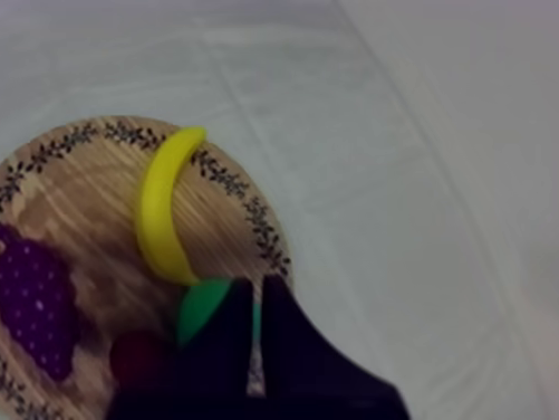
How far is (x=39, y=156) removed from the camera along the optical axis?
13.71 inches

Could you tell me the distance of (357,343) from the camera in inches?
15.43

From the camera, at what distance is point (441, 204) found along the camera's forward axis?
1.547ft

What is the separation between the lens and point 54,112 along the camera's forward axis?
1.215ft

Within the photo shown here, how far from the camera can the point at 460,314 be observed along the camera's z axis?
1.435 feet

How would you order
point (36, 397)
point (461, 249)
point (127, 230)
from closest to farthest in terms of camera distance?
point (36, 397) < point (127, 230) < point (461, 249)

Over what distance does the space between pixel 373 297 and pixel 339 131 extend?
17.8 cm

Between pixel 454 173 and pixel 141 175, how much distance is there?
35.5 cm

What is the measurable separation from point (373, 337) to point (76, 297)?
27.3 centimetres

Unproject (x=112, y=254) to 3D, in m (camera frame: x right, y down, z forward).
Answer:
(-0.142, 0.038, 0.350)

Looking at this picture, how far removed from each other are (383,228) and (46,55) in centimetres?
39.5

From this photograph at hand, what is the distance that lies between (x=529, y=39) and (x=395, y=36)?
172 mm

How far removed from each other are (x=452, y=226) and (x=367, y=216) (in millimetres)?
113

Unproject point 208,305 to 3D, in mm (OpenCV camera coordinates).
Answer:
(-52, 69, 307)

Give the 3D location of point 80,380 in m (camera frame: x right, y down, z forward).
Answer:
(-0.161, 0.139, 0.307)

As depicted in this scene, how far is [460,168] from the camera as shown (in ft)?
1.619

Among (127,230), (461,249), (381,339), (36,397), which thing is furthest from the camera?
(461,249)

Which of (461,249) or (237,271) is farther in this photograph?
(461,249)

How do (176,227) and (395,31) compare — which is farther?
(395,31)

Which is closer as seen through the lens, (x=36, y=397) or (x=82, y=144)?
(x=36, y=397)

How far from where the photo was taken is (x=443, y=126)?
0.498 meters

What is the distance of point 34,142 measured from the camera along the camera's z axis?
349 mm

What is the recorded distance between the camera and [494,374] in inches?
16.93
